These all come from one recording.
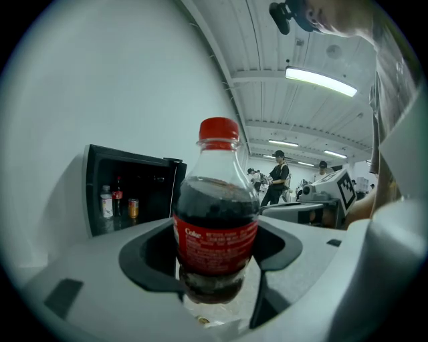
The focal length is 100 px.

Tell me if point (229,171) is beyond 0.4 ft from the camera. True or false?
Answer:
False
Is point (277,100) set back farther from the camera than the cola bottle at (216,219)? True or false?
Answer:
True
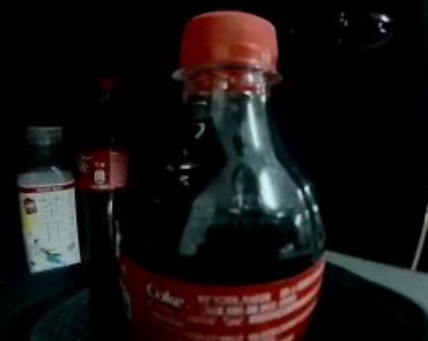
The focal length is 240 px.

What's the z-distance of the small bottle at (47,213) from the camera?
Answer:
Around 0.8 ft
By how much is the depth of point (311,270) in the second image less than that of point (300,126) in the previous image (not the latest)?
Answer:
7.8 ft
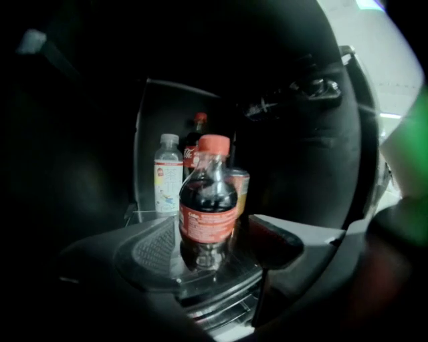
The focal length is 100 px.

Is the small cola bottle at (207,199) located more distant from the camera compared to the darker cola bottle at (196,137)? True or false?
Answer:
False
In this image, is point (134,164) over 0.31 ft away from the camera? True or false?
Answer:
True
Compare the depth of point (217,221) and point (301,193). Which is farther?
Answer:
Point (301,193)
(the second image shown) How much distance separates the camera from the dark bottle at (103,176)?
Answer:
Around 0.8 ft
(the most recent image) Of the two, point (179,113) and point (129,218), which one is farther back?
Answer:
Point (179,113)
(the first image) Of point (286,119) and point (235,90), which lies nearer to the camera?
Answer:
Point (235,90)
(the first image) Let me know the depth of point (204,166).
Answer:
Around 0.3 ft
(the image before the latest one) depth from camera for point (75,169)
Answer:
Around 0.8 ft
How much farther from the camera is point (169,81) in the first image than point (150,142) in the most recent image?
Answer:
1.7 ft
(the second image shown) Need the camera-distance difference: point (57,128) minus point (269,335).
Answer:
Around 0.6 ft
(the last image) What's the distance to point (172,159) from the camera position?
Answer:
Around 0.7 ft
